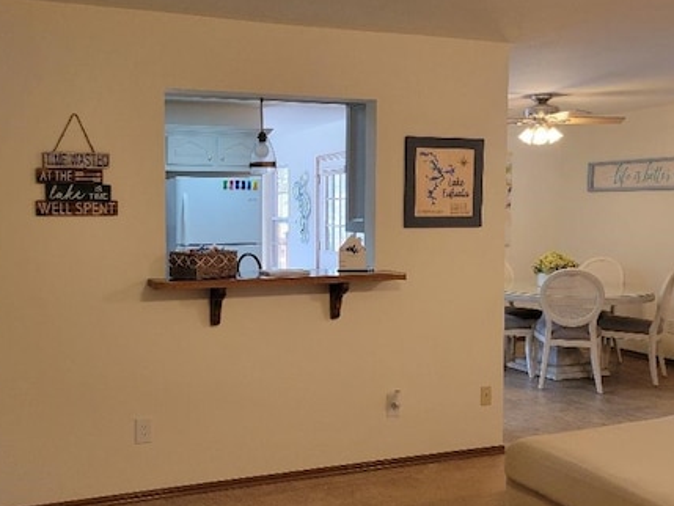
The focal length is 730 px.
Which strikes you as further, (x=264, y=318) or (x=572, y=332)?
(x=572, y=332)

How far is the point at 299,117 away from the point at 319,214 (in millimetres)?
1443

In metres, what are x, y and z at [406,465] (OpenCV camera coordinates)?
(0.36, 1.13, 3.93)

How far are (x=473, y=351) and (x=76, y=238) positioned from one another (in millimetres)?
2216

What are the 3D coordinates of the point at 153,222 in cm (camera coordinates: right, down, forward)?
(-85, -14, 332)

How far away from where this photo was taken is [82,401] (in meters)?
3.24

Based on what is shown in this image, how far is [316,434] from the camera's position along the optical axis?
375 centimetres

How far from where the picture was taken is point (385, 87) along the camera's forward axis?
12.5 ft

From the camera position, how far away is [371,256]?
386 centimetres

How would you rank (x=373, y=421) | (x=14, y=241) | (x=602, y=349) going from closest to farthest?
(x=14, y=241), (x=373, y=421), (x=602, y=349)

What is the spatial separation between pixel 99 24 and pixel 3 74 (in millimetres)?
473

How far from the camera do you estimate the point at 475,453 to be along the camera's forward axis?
413 centimetres

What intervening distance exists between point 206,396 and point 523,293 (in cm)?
335

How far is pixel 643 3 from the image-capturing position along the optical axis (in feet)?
10.9

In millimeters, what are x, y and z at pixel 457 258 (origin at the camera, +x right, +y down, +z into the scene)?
(655, 31, 4062)

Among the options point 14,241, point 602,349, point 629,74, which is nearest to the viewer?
point 14,241

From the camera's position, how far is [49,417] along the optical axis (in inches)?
125

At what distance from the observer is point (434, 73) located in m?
3.93

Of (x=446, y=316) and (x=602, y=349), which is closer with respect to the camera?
(x=446, y=316)

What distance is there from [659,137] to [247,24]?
463cm

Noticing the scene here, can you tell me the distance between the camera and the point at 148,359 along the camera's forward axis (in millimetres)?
3352

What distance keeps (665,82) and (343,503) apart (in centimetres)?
385

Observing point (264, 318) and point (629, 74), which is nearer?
point (264, 318)
